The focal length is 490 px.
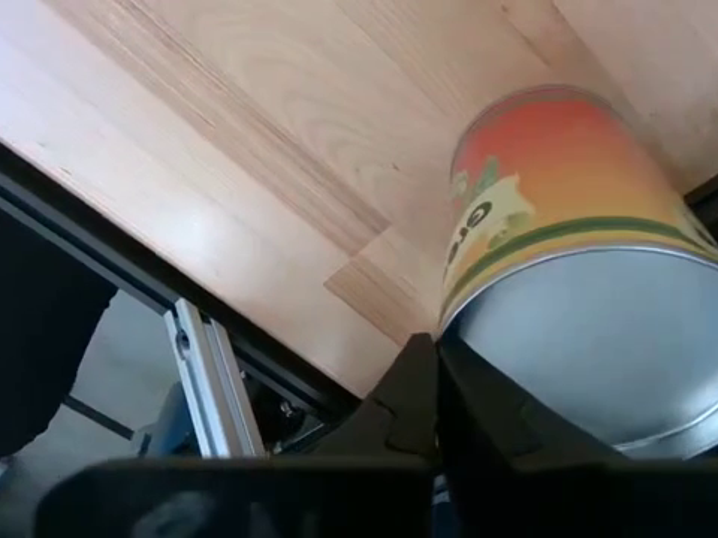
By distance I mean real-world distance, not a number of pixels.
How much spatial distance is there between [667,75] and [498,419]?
14.1 cm

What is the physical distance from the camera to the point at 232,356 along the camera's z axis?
0.807 ft

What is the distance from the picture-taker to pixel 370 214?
194mm

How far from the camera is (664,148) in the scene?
0.518 feet

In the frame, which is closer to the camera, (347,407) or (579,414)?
(579,414)

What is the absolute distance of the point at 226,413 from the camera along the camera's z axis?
0.744ft

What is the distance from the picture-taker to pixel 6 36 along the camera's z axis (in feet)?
0.587

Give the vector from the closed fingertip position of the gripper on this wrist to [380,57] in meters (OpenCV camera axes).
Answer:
(-0.011, -0.089, 0.051)

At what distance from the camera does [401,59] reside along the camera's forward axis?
0.518ft

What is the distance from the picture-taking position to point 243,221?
0.679ft

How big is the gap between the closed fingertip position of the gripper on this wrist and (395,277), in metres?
0.102

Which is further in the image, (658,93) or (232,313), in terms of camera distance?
(232,313)

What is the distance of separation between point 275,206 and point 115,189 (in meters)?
0.070

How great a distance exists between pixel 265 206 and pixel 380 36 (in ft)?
0.267

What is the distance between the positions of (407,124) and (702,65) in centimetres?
9.6

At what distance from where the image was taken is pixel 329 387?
25.8 centimetres

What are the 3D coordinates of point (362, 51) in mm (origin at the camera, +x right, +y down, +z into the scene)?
(1, -72, 159)

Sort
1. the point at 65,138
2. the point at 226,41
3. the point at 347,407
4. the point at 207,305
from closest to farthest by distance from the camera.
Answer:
the point at 226,41, the point at 65,138, the point at 207,305, the point at 347,407

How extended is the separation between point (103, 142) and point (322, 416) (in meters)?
0.166

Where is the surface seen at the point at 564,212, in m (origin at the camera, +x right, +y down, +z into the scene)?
(0.041, -0.011, 0.093)

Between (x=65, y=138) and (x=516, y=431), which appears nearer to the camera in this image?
(x=516, y=431)

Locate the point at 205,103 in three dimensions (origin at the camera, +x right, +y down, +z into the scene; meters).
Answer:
(-0.056, -0.061, 0.180)

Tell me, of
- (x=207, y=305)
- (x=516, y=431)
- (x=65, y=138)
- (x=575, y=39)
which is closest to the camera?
(x=516, y=431)

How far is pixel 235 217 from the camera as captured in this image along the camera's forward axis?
0.677 feet

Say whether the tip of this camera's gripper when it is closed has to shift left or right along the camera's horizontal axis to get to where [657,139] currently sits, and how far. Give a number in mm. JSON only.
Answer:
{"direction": "right", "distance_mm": 84}

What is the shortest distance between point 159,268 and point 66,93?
8.0 centimetres

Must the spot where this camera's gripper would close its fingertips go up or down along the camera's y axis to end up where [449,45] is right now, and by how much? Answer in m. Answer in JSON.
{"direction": "up", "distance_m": 0.091}
